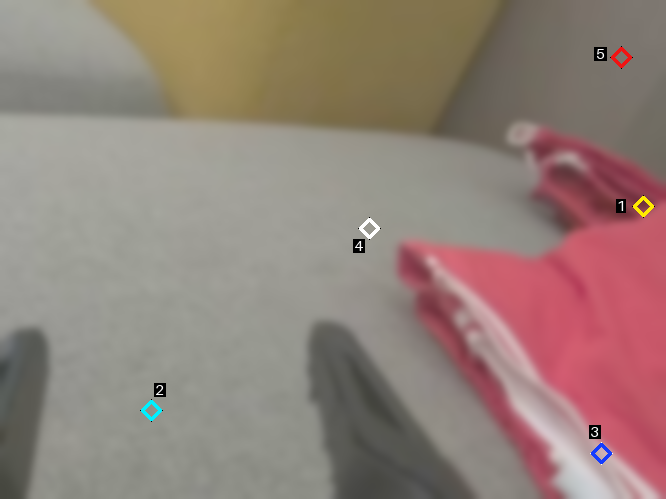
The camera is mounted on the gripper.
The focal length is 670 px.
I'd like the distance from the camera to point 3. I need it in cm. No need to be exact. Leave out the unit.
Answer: 23
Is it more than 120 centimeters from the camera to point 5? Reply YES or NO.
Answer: NO
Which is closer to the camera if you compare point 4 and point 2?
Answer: point 2
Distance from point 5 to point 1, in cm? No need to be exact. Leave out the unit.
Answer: 31
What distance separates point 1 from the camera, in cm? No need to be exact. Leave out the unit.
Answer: 45
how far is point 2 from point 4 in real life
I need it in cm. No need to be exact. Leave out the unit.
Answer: 19
